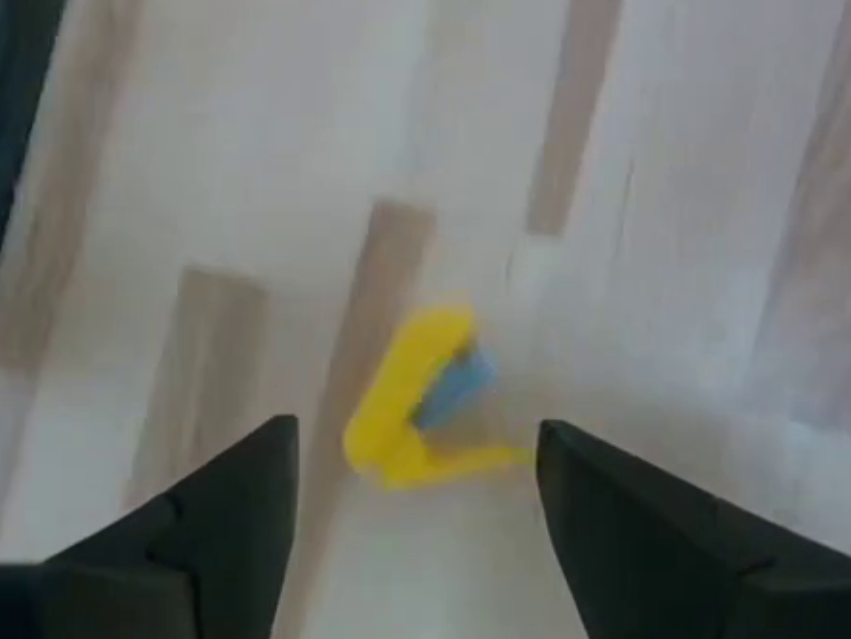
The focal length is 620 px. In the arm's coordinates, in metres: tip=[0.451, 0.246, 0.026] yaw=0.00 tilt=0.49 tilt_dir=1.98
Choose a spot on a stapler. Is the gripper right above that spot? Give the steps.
Stapler: at (418, 401)
Spot straight below the gripper: (432, 435)
Error right in the picture ~ -0.003 m
Error up in the picture ~ 0.007 m
Picture right, in the arm's axes = (cos(yaw), sin(yaw)) = (cos(0.00), sin(0.00)) = (1.000, 0.000)
Picture up, in the arm's axes = (-sin(yaw), cos(yaw)) = (0.000, 1.000)
Move = error right * picture right + error up * picture up = -0.003 * (1.000, 0.000) + 0.007 * (0.000, 1.000) = (-0.003, 0.007) m
New position = tip + move = (0.451, 0.246) + (-0.003, 0.007) = (0.448, 0.253) m
Distance to move = sqrt((-0.003)**2 + 0.007**2) = 0.008 m
Lined up (within 0.02 m)? 0.008 < 0.02, so yes
